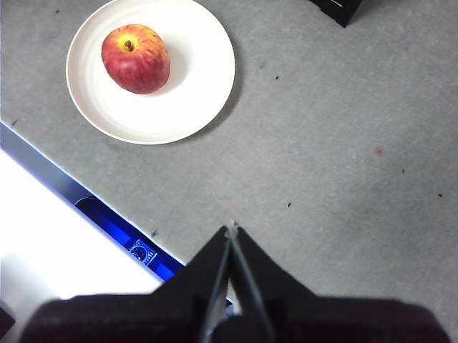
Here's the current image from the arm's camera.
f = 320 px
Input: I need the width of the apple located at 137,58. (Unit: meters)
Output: 0.069
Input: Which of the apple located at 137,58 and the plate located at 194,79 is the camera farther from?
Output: plate
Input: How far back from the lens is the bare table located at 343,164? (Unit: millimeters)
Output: 398
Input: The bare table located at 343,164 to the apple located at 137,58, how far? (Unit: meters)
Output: 0.268
